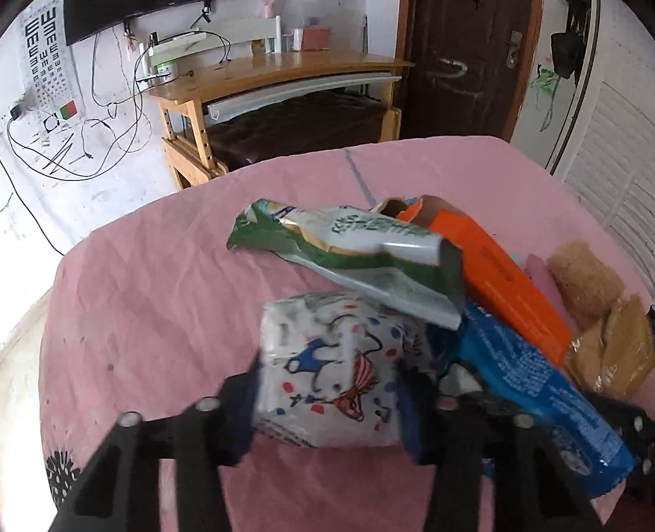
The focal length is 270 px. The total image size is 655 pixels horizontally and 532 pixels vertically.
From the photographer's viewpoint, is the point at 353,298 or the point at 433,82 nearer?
the point at 353,298

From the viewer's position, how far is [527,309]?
0.09m

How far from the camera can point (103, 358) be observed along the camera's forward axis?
110 millimetres

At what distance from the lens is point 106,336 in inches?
4.65

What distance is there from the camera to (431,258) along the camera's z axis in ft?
0.26

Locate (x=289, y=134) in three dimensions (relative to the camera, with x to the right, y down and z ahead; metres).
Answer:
(-0.136, -0.478, 0.904)

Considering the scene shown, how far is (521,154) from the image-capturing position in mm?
307

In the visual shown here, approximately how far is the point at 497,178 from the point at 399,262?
0.808 ft

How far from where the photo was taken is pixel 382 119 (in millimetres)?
1263

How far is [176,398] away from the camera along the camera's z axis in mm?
104

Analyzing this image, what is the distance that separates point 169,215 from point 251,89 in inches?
29.95

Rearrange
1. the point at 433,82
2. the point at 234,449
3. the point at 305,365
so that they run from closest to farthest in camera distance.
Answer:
the point at 234,449 → the point at 305,365 → the point at 433,82

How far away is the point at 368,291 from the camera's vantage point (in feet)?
0.31

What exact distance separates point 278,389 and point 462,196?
0.706ft

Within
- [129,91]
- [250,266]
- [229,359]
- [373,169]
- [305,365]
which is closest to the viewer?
[305,365]

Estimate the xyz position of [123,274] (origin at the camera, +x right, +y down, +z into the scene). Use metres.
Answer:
(-0.137, 0.003, 0.147)

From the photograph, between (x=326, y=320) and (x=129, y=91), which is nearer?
(x=326, y=320)

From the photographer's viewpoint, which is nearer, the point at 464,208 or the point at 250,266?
the point at 250,266

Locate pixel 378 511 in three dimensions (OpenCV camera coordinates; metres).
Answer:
(0.021, 0.099, 0.076)

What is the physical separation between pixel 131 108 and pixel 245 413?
136.1 cm

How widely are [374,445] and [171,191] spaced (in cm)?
156.9

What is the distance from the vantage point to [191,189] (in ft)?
0.69

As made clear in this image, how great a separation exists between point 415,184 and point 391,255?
15.9cm
